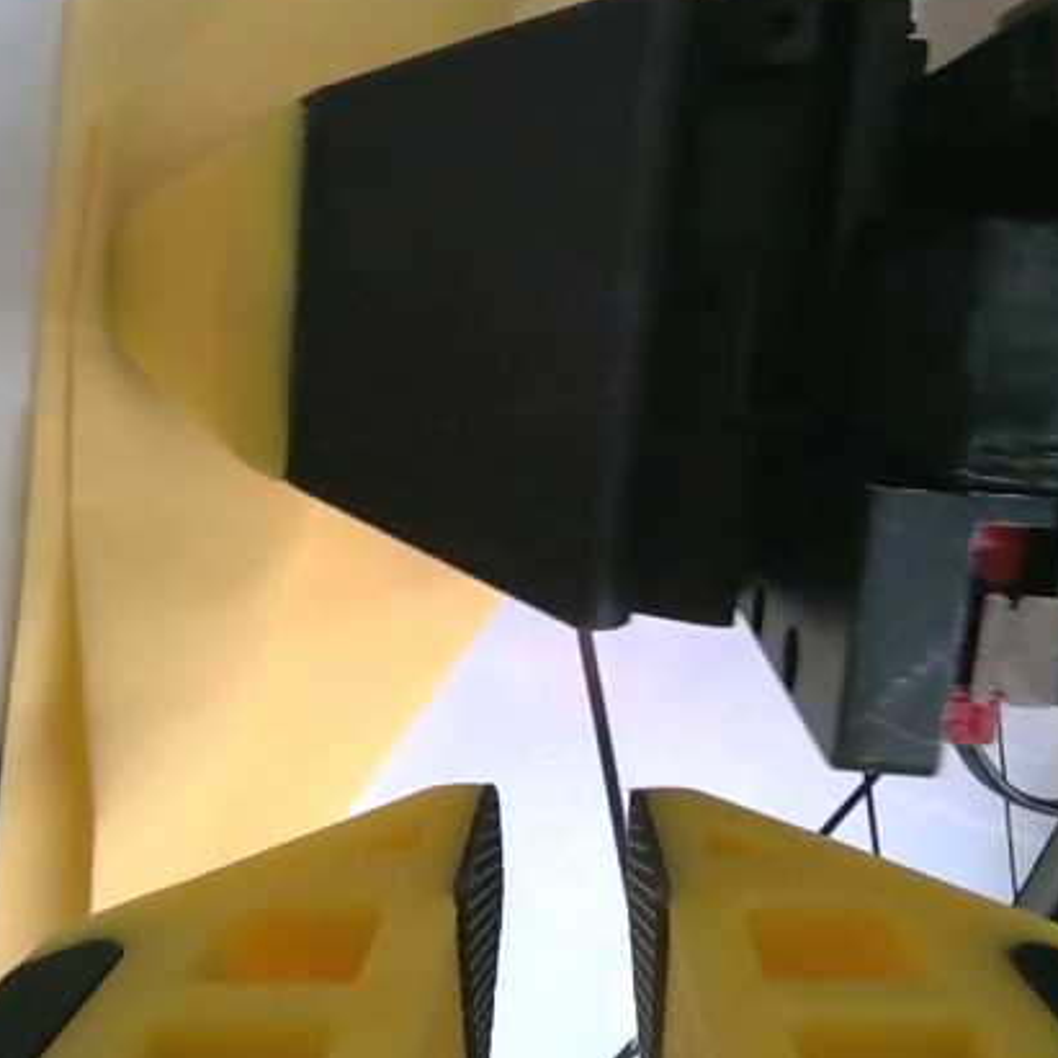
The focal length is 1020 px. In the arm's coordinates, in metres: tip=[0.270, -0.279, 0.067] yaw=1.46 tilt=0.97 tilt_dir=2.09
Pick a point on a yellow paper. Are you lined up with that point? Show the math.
Yellow paper: pixel (232, 647)
Going straight down, the gripper lands at: (219, 736)
Error right in the picture ~ 0.002 m
Error up in the picture ~ 0.011 m
Picture right, in the arm's axes = (cos(yaw), sin(yaw)) = (cos(1.46), sin(1.46)) = (0.111, 0.994)
Picture up, in the arm's axes = (-sin(yaw), cos(yaw)) = (-0.994, 0.111)
Move = error right * picture right + error up * picture up = 0.002 * (0.111, 0.994) + 0.011 * (-0.994, 0.111) = (-0.011, 0.003) m
Target = tip + move = (0.270, -0.279) + (-0.011, 0.003) = (0.259, -0.276) m
Length of the move = sqrt((-0.011)**2 + 0.003**2) = 0.011 m
Lined up (within 0.02 m)? 0.011 < 0.02, so yes
